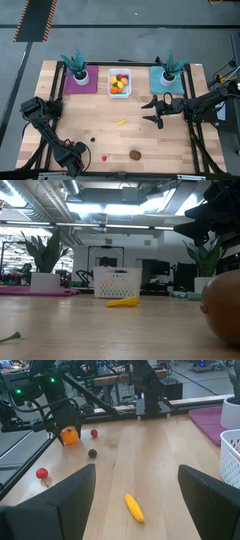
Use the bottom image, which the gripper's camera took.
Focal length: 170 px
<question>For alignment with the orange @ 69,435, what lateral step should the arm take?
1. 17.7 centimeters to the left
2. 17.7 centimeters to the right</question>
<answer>1</answer>
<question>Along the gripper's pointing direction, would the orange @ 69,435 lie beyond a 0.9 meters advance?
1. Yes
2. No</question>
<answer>2</answer>
